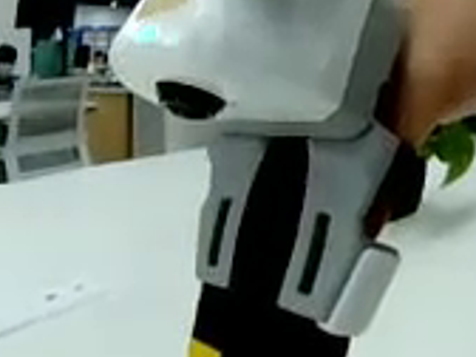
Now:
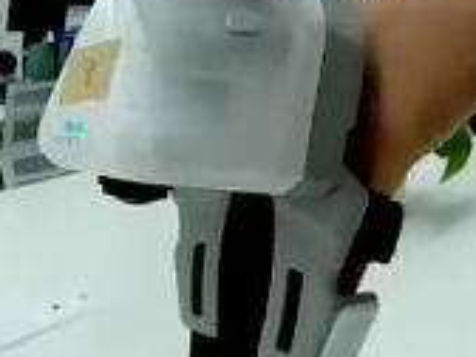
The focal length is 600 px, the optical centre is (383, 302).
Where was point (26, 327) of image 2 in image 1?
[22, 316]
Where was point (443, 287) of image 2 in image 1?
[442, 287]
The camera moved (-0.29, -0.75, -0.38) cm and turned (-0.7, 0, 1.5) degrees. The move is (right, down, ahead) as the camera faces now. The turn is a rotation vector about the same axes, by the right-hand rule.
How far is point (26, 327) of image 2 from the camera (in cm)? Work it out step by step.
In image 1: (22, 316)
Lens distortion: too large to triangulate
Depth by eye ≈ 48.6 cm
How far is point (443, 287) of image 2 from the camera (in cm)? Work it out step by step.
In image 1: (442, 287)
Lens distortion: small
Corrected for the turn = (442, 287) rotated by (0.7, 0, -1.5) degrees = (442, 278)
Parallax in y = 278 - 287 = -9 px, too small to triangulate
Depth by eye ≈ 65.1 cm
